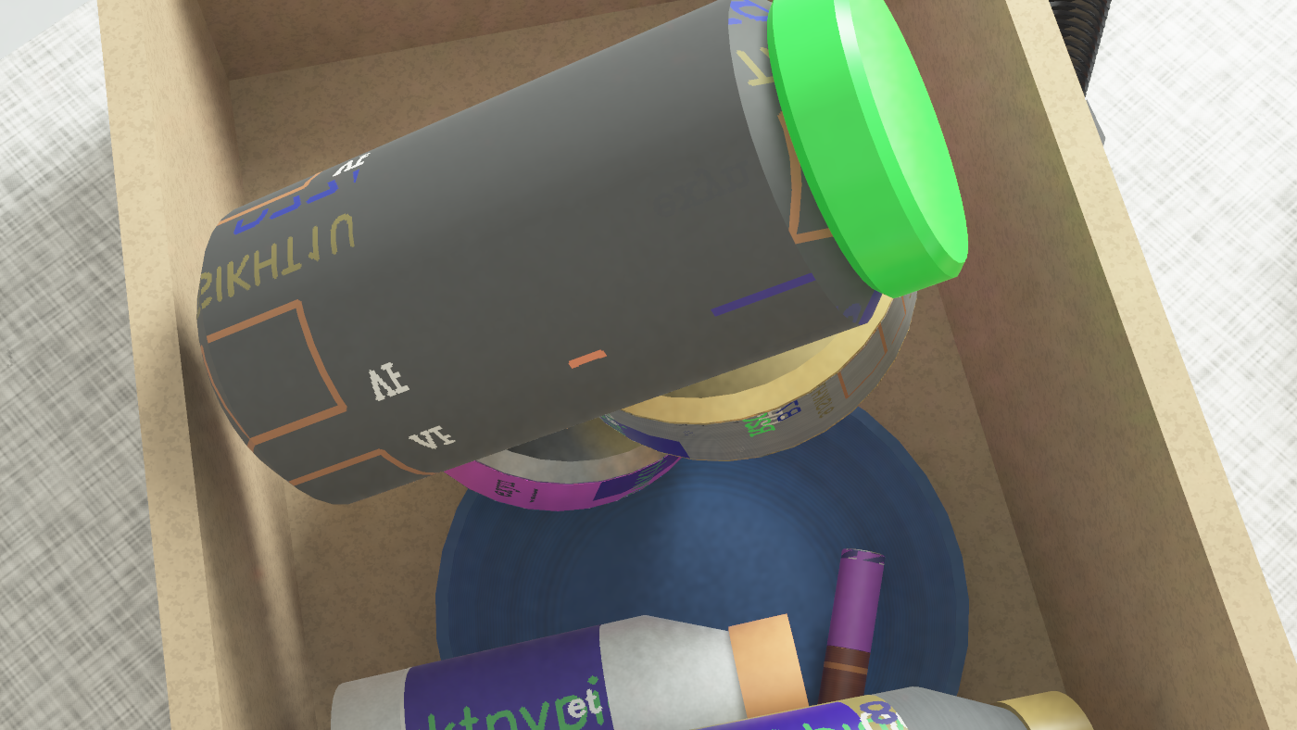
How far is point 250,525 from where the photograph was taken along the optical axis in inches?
15.27

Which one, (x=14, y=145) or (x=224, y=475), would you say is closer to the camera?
(x=224, y=475)

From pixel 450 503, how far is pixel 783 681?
0.123 meters

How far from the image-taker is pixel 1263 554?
17.73 inches

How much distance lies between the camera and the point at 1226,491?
0.330 meters

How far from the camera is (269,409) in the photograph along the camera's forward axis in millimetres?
321

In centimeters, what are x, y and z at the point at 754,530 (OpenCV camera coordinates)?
(2.7, 4.2, 44.6)

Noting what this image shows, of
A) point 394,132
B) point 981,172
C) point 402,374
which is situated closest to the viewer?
point 402,374

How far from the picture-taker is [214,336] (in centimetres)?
32.2

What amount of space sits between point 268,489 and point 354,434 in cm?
11.2

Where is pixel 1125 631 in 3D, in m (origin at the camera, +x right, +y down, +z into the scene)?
(0.103, 0.058, 0.379)

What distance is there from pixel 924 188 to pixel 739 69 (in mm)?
38

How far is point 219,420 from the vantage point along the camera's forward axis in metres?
0.373

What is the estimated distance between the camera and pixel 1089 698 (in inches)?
16.31

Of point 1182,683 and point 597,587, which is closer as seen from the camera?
point 1182,683

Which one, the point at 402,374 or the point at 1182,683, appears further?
the point at 1182,683

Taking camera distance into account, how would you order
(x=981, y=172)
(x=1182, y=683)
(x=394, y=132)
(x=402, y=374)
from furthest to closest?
1. (x=394, y=132)
2. (x=981, y=172)
3. (x=1182, y=683)
4. (x=402, y=374)

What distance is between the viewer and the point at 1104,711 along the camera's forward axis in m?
0.405

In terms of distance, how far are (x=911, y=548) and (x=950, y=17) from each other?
0.129 m

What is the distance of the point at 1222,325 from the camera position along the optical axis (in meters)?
0.477

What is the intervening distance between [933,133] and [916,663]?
151 mm

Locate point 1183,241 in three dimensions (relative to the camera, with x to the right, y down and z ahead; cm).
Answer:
(14.9, -3.4, 48.8)

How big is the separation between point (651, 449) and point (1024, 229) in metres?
0.098
